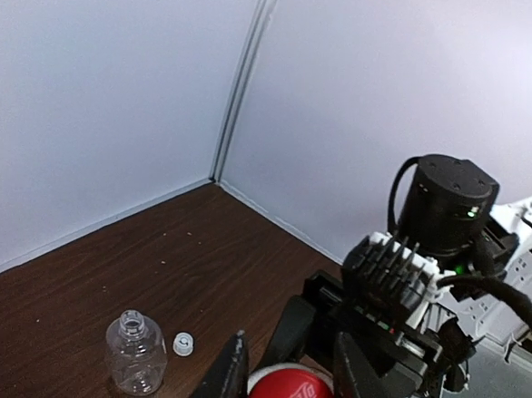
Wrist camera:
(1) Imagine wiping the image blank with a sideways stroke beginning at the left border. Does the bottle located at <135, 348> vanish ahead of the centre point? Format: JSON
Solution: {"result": "yes"}
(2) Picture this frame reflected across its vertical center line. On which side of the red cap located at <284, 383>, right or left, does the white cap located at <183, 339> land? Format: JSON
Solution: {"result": "right"}
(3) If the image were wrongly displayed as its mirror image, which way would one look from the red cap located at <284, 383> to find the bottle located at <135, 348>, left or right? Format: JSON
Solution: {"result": "right"}
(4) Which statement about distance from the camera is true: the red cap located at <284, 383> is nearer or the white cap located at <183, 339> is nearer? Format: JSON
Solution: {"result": "the red cap is nearer"}
